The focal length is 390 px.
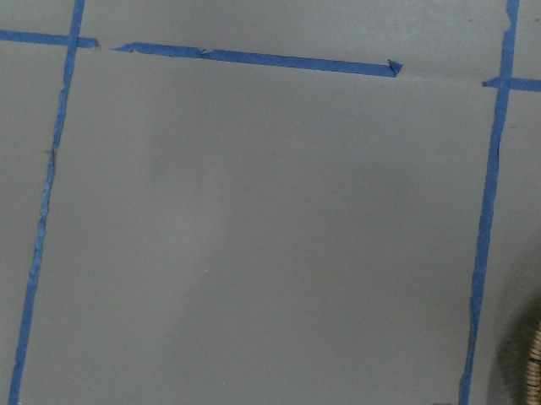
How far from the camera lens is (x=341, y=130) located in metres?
0.35

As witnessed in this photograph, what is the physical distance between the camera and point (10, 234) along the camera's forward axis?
373mm

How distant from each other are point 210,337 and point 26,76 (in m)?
0.31

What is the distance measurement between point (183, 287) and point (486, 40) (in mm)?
344

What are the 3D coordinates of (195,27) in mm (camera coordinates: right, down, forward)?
(-71, -162, 363)

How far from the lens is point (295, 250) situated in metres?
0.35

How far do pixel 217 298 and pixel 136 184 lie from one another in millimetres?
129

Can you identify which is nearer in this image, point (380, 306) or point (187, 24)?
point (380, 306)

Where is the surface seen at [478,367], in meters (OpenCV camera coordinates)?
(0.173, 0.139, 0.325)

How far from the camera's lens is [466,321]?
0.33 meters

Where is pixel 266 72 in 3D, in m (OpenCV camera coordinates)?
(-0.004, -0.117, 0.355)

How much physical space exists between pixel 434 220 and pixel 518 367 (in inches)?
5.43

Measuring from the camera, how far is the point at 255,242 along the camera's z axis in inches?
13.77

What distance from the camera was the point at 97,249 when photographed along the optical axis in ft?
1.19

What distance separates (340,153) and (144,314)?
22.9 centimetres

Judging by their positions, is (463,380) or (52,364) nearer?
(463,380)

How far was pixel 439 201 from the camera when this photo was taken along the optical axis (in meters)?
0.34

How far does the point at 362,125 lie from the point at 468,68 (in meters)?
0.10

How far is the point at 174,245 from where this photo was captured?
357 mm

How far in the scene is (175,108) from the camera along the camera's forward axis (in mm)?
362
